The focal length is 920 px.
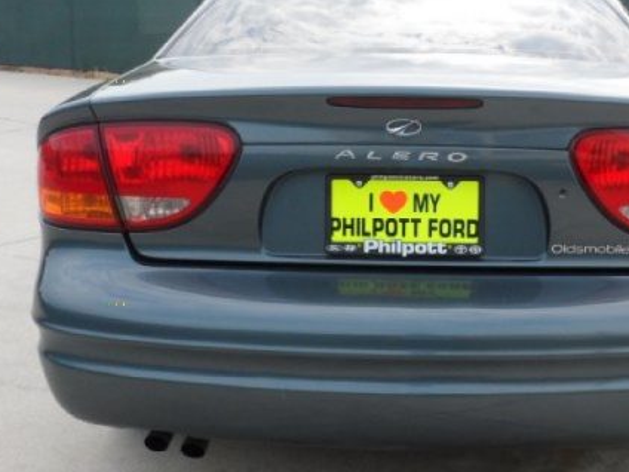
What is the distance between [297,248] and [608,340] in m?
0.70

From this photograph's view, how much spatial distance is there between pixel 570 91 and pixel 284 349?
85cm

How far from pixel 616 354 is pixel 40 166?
4.60ft

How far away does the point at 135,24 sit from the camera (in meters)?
14.6

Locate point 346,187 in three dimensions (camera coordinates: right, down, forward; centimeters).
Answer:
(7, -11, 200)

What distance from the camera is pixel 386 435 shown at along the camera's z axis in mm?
1963

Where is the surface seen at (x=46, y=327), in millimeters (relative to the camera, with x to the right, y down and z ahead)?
(-599, 205, 2136)

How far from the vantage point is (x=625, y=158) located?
196 cm

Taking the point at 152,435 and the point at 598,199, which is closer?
the point at 598,199

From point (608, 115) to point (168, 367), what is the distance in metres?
1.10

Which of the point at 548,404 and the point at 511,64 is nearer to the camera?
the point at 548,404

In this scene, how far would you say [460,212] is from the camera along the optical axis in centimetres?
198

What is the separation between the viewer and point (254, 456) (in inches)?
112

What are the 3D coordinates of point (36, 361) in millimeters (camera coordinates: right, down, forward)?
(-1039, 471, 3570)

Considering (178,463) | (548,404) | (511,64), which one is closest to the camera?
(548,404)

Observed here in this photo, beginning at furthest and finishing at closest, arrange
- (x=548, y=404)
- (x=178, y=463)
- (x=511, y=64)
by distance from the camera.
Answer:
(x=178, y=463) → (x=511, y=64) → (x=548, y=404)

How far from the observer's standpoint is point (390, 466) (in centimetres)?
274

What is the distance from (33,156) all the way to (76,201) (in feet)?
19.8

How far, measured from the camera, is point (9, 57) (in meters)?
17.7

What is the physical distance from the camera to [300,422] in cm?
198

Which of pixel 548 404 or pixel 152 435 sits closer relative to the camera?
pixel 548 404

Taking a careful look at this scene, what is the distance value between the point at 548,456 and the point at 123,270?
1460mm

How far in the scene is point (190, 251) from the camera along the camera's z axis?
2.08 m
